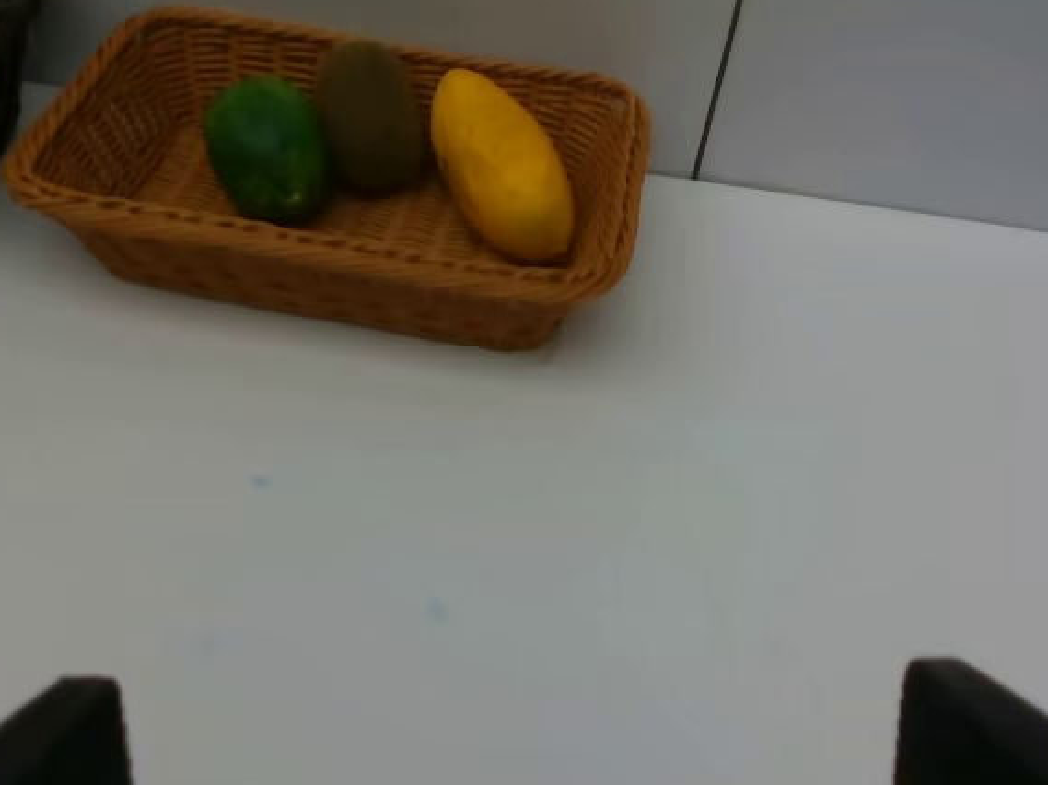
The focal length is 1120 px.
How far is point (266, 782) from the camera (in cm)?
40.1
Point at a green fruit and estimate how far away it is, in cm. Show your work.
Position in the image: (267, 157)
Edge pixels: (214, 166), (321, 139)
Size in pixels = √((321 - 214)² + (166 - 139)²) = 110 px
Actual size ≈ 5.7 cm
Depth = focal length · actual size / size in pixels = 1120 · 5.7 / 110 = 58.0 cm
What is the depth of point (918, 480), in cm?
52.8
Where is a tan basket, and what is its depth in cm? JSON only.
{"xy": [113, 163], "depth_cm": 60.4}
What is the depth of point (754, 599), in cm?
47.4
